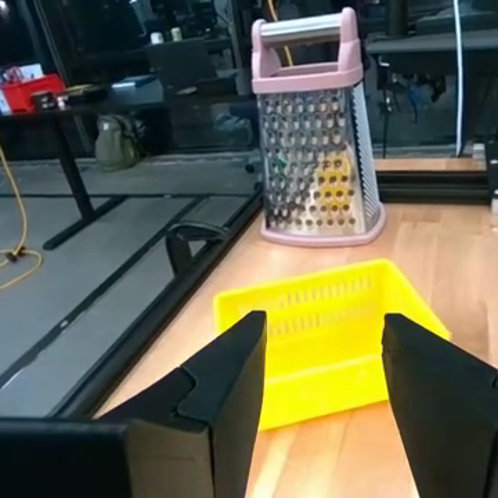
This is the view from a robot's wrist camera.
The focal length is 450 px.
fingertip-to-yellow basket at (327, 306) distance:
27.8cm
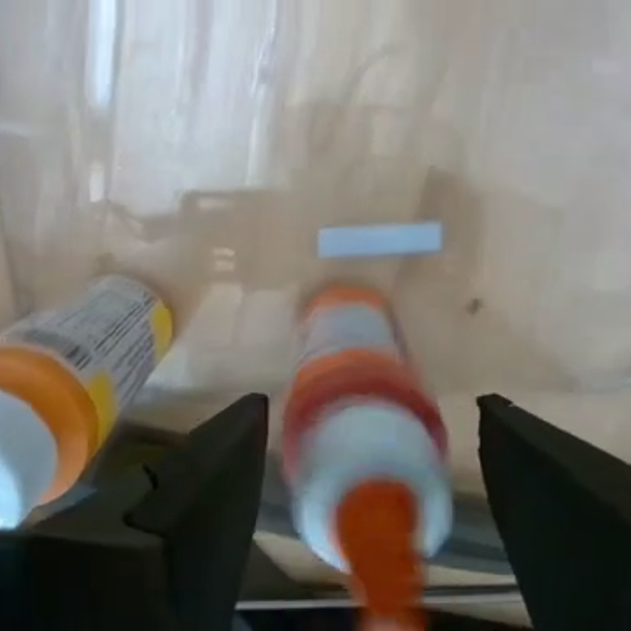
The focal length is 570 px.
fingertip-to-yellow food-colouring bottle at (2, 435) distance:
6.6cm
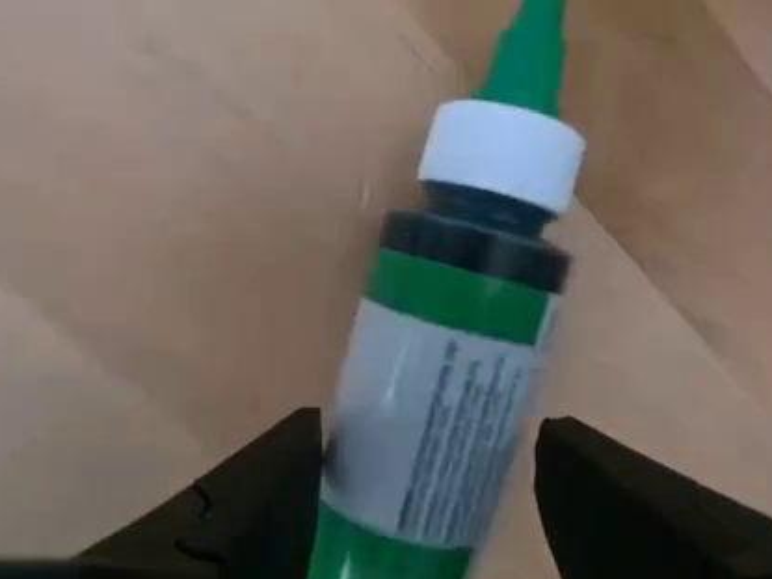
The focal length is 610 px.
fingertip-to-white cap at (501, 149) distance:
5.0cm
